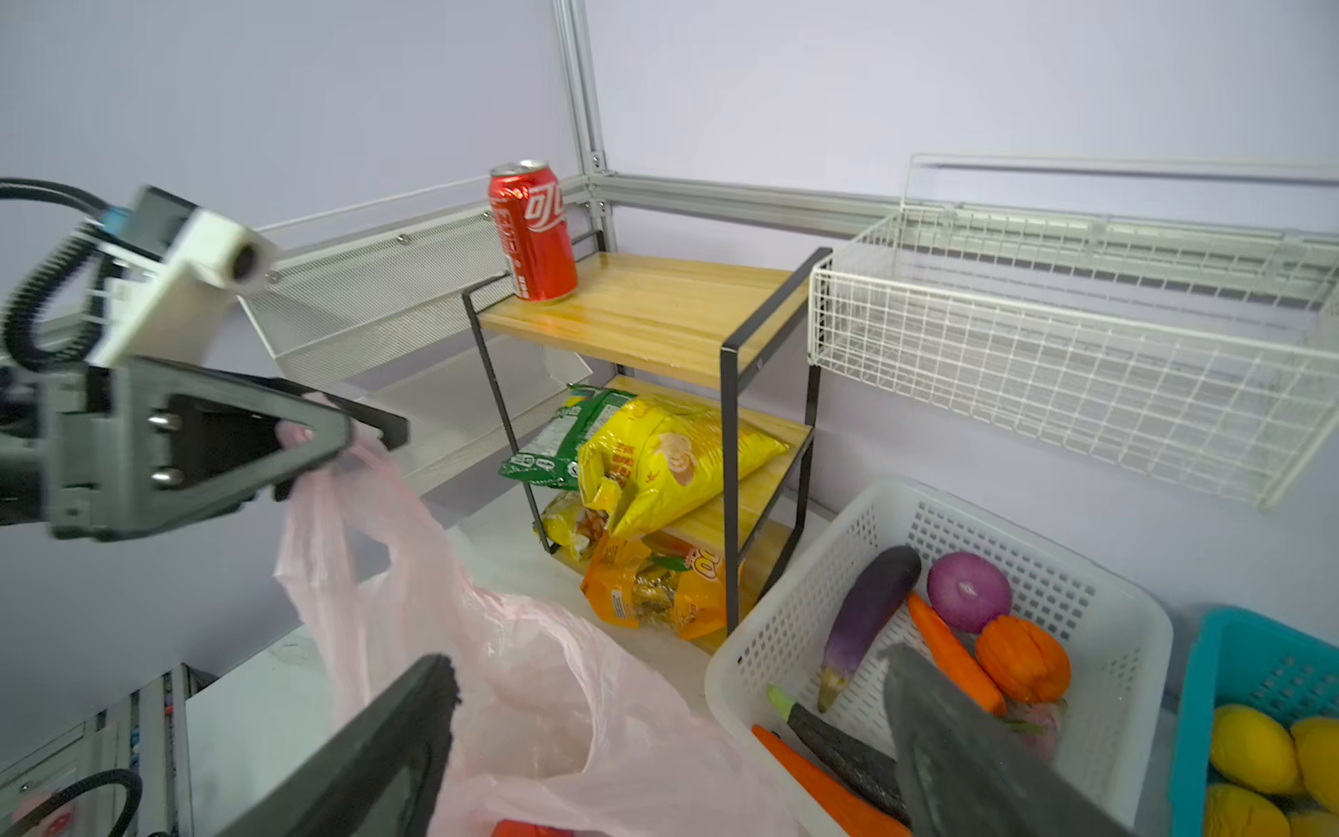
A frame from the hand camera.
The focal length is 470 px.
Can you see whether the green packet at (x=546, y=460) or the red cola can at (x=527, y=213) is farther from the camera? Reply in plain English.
The green packet is the farther one.
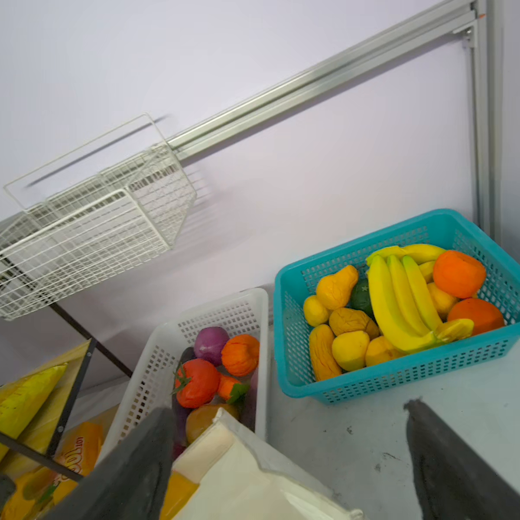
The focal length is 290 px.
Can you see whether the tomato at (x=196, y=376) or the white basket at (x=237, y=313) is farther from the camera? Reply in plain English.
The white basket is the farther one.
